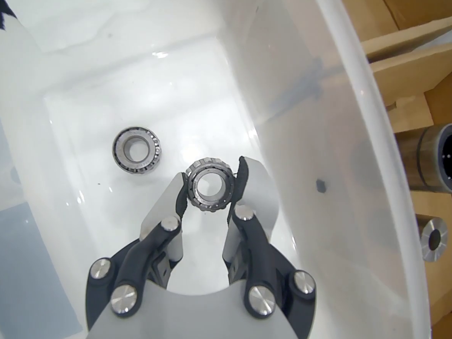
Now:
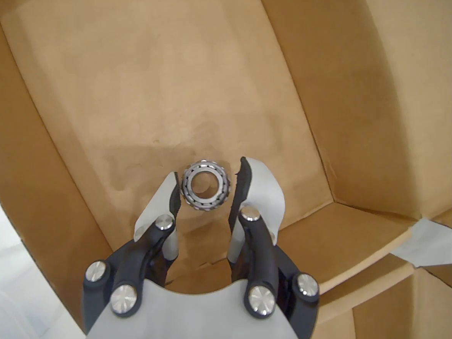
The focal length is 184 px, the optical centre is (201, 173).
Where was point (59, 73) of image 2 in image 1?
out of view
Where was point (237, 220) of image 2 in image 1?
on the gripper
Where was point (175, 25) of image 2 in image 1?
out of view
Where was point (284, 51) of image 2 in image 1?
out of view
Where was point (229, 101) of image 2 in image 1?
out of view
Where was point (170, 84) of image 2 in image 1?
out of view
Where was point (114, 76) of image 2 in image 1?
out of view
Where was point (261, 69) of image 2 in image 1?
out of view
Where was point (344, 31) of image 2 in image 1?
out of view
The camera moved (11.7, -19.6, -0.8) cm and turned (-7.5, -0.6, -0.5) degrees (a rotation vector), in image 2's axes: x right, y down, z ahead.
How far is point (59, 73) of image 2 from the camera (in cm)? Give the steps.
Same point in image 1: out of view, so can't triangulate
Estimated depth: about 13.5 cm
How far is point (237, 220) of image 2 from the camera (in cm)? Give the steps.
Same point in image 1: it moves with the camera, so can't triangulate
Estimated depth: about 8.8 cm
